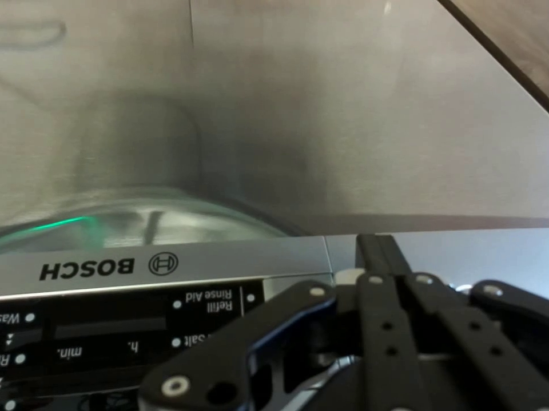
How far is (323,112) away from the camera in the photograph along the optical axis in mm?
289

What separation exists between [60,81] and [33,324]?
0.20 m

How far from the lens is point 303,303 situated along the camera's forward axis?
112 mm

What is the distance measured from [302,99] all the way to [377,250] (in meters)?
0.18

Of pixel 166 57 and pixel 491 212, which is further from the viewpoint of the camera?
pixel 166 57

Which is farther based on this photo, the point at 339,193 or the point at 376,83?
the point at 376,83

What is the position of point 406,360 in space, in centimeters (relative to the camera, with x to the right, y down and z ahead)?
(2.7, 3.2, 8.4)

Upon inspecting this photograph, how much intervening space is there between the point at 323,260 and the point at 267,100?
14.9 cm

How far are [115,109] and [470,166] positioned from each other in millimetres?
229

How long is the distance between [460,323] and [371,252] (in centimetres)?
5.3

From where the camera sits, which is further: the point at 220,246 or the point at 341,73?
the point at 341,73

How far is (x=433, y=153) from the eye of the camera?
261 millimetres

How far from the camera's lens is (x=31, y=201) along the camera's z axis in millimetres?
219

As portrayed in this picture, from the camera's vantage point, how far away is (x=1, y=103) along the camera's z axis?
0.28 metres

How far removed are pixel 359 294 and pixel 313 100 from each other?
206mm

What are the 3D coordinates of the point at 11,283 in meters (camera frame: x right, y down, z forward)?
(-0.100, 0.030, 0.167)

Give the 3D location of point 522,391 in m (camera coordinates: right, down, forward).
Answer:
(0.044, 0.033, 0.072)

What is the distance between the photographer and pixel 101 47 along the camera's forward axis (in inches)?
13.23

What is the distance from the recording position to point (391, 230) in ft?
0.70

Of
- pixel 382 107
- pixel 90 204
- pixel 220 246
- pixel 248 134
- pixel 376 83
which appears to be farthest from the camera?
pixel 376 83

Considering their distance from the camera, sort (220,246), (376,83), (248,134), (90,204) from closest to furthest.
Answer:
(220,246) → (90,204) → (248,134) → (376,83)

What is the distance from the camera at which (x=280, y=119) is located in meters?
0.28

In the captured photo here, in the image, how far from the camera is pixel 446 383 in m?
0.09
